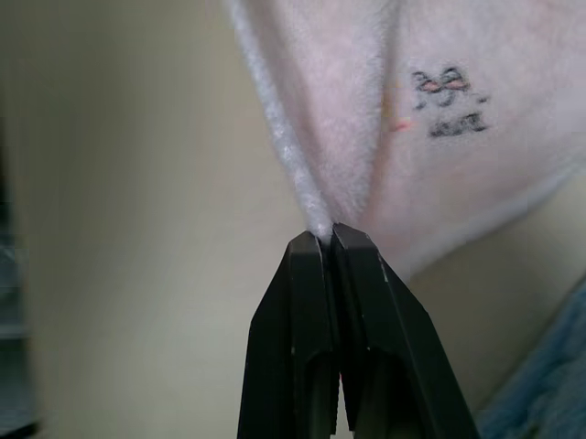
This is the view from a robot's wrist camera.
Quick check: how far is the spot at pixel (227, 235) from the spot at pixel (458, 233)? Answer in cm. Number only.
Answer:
9.8
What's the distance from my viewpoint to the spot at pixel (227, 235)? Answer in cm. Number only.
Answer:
15.6
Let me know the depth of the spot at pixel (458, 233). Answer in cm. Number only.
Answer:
15.2
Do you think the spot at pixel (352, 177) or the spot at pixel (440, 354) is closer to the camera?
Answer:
spot at pixel (440, 354)
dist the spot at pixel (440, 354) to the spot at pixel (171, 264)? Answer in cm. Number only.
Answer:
12.0
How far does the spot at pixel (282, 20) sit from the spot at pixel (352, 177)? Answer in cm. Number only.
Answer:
7.3
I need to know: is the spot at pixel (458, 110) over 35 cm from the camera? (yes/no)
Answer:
no
